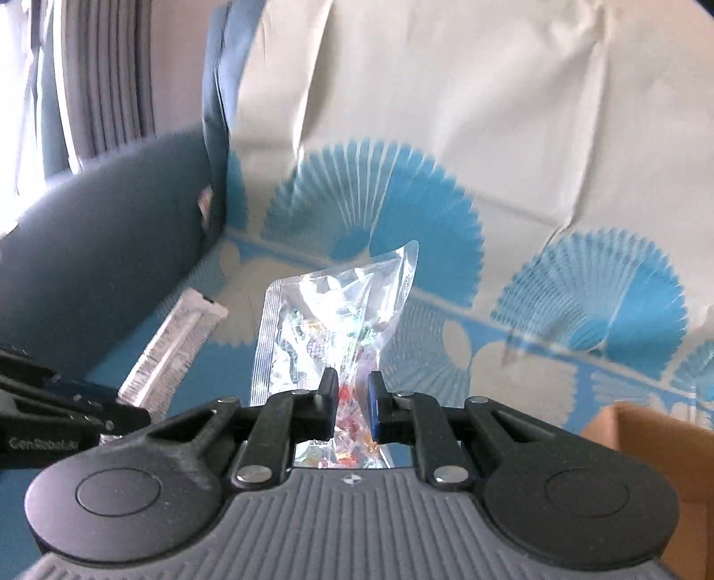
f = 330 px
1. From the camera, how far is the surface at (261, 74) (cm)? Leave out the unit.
33.6
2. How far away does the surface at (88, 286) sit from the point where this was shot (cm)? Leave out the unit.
26.4
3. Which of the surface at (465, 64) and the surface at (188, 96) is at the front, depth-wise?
surface at (465, 64)
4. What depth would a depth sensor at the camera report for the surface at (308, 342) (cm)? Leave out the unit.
17.3
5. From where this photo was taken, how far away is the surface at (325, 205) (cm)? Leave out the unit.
38.7
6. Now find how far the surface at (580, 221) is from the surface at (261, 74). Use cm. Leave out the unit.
41.0
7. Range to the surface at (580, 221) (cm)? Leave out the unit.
28.9
